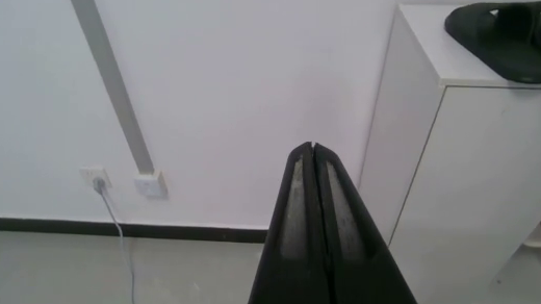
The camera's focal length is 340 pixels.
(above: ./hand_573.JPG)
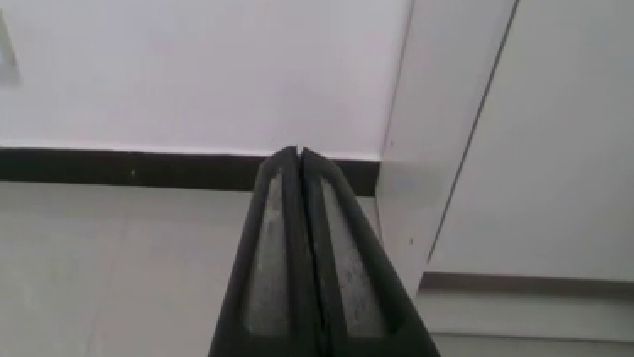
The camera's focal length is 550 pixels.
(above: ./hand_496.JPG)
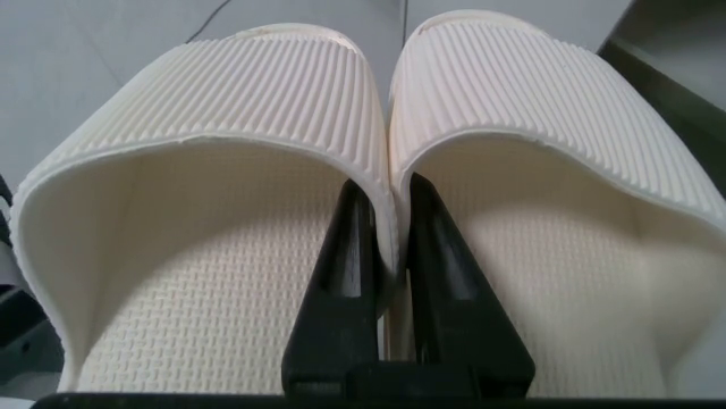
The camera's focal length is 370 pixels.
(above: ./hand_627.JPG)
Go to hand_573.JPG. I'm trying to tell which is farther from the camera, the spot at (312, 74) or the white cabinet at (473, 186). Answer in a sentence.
Measured from the camera, the farther of the spot at (312, 74) and the white cabinet at (473, 186) is the spot at (312, 74).
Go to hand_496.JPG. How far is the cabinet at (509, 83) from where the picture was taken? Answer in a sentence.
Looking through the camera, the cabinet at (509, 83) is about 400 mm away.
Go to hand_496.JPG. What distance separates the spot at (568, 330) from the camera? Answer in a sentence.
In camera coordinates, the spot at (568, 330) has a depth of 651 mm.
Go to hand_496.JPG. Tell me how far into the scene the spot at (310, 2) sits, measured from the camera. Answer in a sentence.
The image puts the spot at (310, 2) at a depth of 584 mm.
